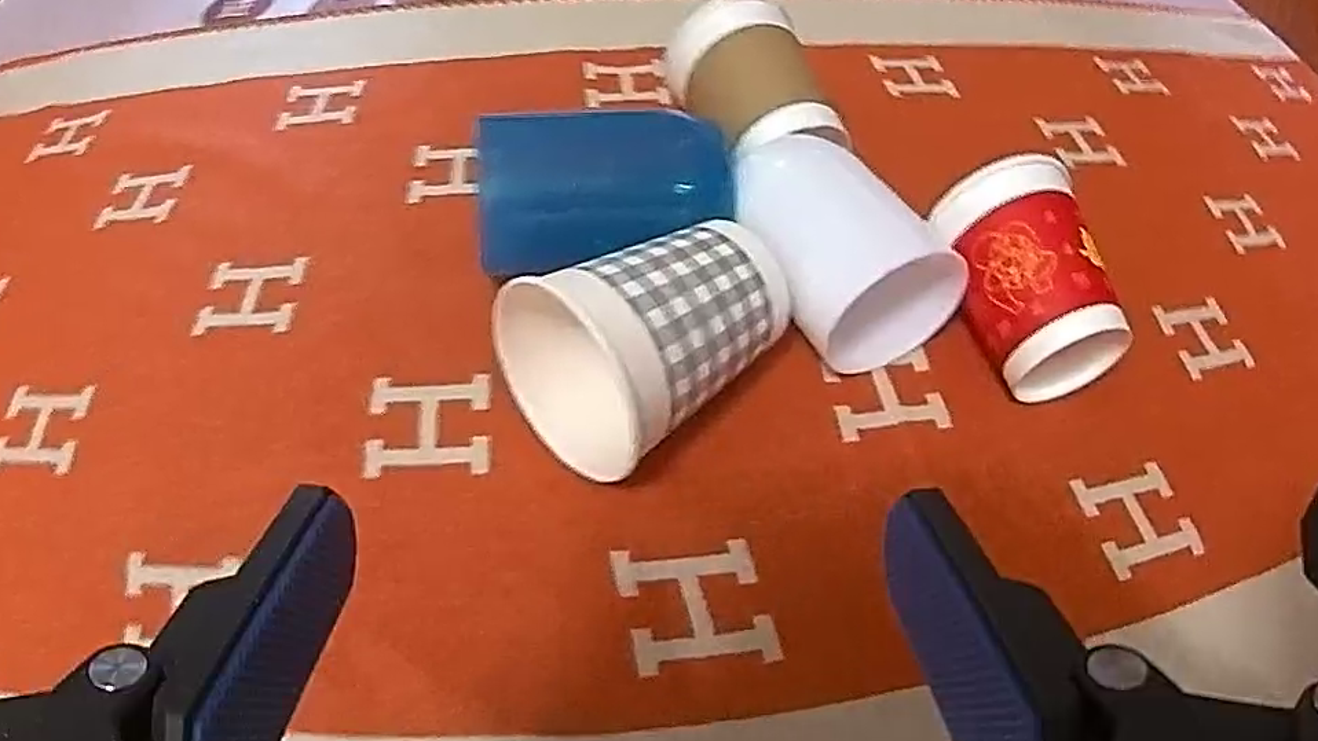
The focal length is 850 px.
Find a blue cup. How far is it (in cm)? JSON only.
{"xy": [600, 200], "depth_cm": 32.1}
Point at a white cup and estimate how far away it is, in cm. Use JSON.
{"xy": [850, 256], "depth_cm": 29.3}
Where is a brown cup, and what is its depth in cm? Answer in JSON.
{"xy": [746, 74], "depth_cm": 37.4}
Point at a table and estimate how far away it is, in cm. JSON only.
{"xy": [28, 429], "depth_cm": 29.0}
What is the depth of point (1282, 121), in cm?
47.5
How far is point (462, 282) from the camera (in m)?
0.356
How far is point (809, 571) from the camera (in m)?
0.263
